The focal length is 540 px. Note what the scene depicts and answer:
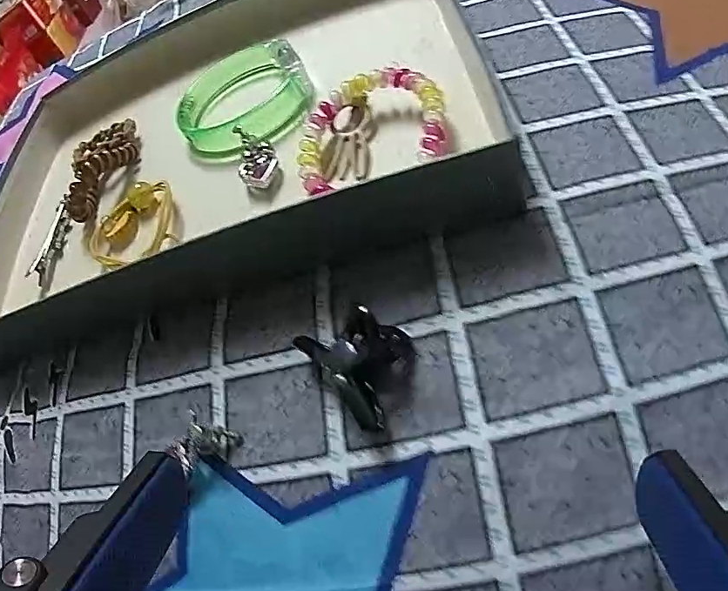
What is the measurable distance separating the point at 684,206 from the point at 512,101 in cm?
8.8

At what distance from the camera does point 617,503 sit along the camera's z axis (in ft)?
0.407

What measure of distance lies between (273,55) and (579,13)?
0.534 feet

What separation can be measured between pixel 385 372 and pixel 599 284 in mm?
74

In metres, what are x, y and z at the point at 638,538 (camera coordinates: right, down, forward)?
(0.071, 0.064, 0.117)

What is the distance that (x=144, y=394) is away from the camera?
195 millimetres

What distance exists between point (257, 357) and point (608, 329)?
0.386 feet

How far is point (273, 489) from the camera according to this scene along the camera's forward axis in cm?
15.9

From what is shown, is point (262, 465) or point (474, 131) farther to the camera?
point (474, 131)

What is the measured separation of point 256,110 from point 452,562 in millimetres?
204

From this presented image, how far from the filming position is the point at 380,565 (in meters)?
0.137

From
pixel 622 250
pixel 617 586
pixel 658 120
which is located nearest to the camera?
pixel 617 586

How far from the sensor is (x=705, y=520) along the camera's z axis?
0.237ft

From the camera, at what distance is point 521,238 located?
17.6cm

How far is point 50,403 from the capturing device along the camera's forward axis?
0.211 metres

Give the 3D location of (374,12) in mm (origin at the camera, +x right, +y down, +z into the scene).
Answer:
(4, -167, 285)

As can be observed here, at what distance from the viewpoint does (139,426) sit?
18.8 cm

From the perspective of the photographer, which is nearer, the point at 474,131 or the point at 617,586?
the point at 617,586

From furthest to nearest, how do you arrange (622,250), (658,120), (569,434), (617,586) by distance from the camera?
(658,120), (622,250), (569,434), (617,586)

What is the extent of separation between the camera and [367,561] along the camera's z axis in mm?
138

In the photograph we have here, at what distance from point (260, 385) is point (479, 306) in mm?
78

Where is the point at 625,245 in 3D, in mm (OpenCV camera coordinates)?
(86, -17, 161)

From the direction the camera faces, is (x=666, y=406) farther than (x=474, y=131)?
No
